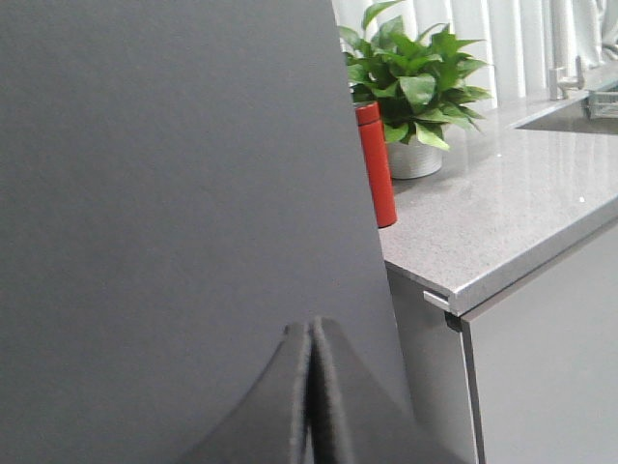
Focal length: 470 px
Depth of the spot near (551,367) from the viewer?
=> 878 mm
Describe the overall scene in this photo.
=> A large, plain dark grey panel fills the left side of the view, with a dark pointed gripper part in front at the bottom. To the right is a speckled grey counter with a leafy green plant in a white pot and a red cylindrical object on it. Pale grey panels sit below the counter.
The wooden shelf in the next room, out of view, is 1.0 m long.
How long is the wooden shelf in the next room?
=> The wooden shelf in the next room is 1.0 m long.
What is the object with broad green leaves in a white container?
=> A potted plant
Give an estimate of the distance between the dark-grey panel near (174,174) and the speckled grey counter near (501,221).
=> 659 mm
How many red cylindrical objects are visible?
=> One
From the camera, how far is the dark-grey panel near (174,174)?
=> 433 mm
